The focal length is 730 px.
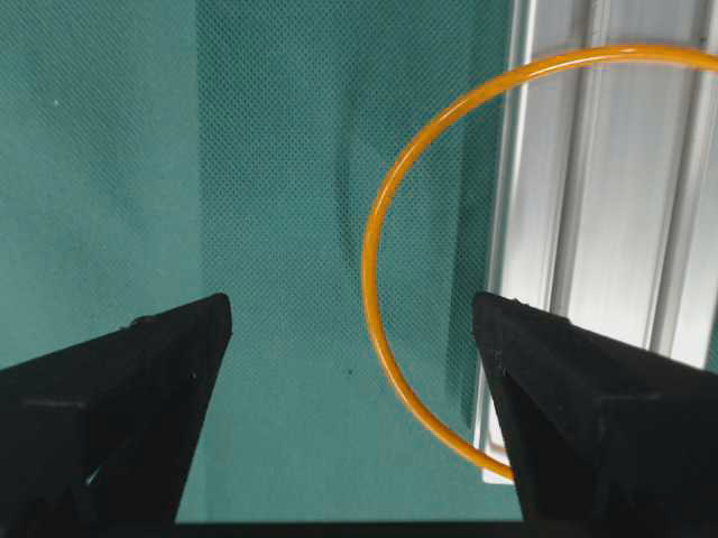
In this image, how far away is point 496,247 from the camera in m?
0.218

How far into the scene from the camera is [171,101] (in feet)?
0.731

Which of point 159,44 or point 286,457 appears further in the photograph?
point 286,457

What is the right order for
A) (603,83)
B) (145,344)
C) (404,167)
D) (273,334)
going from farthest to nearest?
(273,334), (404,167), (603,83), (145,344)

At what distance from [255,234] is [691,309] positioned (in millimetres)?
133

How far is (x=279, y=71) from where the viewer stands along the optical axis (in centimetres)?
21.8

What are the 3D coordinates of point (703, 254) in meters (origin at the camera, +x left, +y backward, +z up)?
(-0.097, -0.201, 0.007)

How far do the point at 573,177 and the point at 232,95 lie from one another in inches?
4.07

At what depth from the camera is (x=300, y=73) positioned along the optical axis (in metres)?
0.218

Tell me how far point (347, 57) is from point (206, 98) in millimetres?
44

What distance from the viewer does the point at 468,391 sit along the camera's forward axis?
0.250 metres

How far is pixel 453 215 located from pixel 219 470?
12.4 centimetres

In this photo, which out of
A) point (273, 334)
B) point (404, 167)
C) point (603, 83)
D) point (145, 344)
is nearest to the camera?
point (145, 344)

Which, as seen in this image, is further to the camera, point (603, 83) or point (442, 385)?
point (442, 385)

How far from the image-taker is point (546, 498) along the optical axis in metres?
0.121

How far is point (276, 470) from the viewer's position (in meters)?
0.263

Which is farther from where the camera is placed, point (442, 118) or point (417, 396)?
point (417, 396)

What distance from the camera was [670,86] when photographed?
188 millimetres

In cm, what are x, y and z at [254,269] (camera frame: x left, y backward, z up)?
(3.3, -23.9, 0.3)

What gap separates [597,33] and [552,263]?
6.3 cm

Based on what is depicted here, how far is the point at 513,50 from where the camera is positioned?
20.2 cm

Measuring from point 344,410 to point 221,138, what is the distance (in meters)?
0.101

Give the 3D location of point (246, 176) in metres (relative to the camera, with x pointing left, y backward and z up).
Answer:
(0.034, -0.229, 0.032)
